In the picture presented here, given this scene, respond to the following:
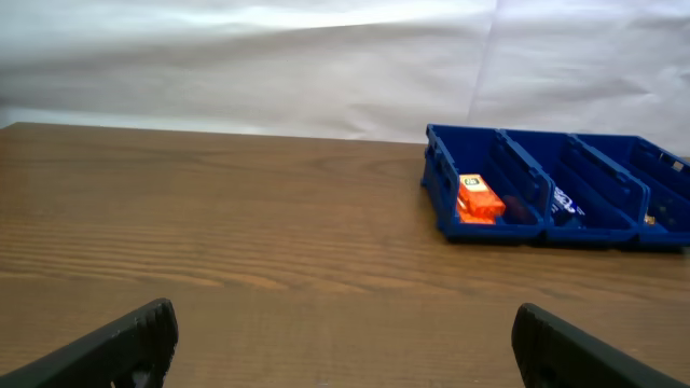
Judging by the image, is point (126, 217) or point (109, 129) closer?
point (126, 217)

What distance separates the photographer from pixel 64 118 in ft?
2.006

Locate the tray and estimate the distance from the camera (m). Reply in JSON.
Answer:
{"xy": [473, 233], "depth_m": 0.370}

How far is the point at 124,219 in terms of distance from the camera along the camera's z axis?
0.395 m

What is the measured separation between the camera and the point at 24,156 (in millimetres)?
507

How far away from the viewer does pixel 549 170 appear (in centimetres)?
49.7

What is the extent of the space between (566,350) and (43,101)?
78.8 centimetres

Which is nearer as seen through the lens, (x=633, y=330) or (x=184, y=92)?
(x=633, y=330)

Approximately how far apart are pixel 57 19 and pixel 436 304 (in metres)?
0.671

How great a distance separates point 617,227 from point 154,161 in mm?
599

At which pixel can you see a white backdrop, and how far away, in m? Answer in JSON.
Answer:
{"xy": [322, 65], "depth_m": 0.549}

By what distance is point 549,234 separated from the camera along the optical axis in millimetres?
366

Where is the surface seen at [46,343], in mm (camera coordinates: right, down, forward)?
(-220, 113, 263)

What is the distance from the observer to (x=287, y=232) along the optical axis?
15.42 inches

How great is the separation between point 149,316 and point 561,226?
1.302ft

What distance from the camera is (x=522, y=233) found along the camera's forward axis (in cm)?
36.6

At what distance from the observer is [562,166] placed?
0.476 m

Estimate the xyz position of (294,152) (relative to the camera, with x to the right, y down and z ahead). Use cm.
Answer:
(-6.9, -6.9, 56.5)

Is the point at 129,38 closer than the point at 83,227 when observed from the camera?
No
